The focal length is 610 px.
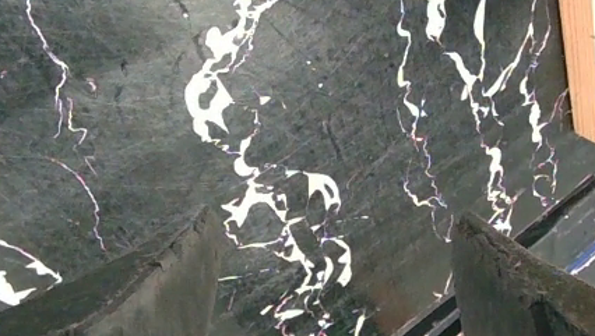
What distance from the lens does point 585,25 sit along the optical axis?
28.8 cm

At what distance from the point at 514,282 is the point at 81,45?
0.468 feet

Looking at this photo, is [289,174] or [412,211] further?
[412,211]

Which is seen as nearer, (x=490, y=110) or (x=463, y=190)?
(x=490, y=110)

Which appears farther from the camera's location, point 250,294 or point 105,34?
point 250,294

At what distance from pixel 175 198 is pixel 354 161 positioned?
0.271 ft

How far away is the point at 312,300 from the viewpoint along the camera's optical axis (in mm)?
301

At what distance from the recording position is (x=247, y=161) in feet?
0.776

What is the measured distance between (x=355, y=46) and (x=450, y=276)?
0.182 metres

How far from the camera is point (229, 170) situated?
0.235 meters

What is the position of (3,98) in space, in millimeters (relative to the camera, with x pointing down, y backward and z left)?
(-20, -178, 84)

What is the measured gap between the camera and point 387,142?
27.4 centimetres

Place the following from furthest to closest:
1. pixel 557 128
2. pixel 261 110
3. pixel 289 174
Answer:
pixel 557 128 → pixel 289 174 → pixel 261 110

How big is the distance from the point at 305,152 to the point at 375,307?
0.410 ft

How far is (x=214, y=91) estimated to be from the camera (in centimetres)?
21.3

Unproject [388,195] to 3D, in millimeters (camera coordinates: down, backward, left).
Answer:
(13, -293, -45)

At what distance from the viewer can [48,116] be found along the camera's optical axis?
0.188m

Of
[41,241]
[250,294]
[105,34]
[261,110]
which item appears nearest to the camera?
[105,34]

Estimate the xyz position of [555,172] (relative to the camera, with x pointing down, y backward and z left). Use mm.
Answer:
(3, -370, -163)

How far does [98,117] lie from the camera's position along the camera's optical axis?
0.643ft

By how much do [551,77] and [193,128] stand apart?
0.675 feet

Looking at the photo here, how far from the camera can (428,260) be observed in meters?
0.340

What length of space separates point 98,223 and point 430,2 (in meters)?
0.156
